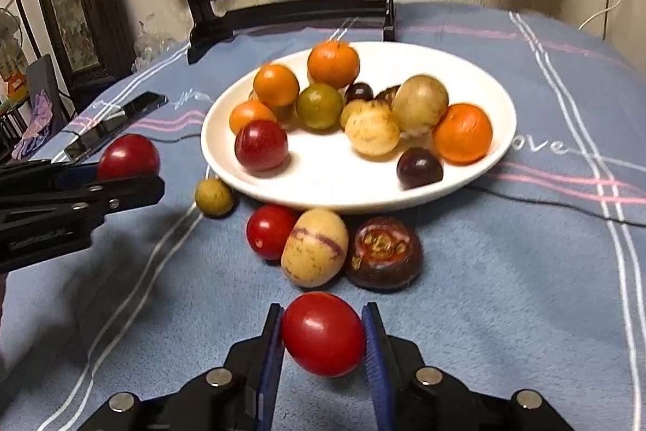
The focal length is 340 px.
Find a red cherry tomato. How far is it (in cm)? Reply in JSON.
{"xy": [322, 331], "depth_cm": 10.2}
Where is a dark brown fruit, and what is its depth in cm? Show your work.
Pixel: (385, 255)
Endpoints: (376, 291), (395, 220)
Apparent size = sqrt((395 - 376)^2 + (291 - 220)^2) = 73 px
Actual size ≈ 3.8 cm
Distance = focal length * actual size / apparent size = 340 * 3.8 / 73 = 17.7 cm
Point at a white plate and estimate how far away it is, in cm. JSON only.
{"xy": [325, 173], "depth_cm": 23.6}
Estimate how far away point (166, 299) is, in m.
0.187
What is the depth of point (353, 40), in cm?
45.2
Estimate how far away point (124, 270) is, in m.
0.206
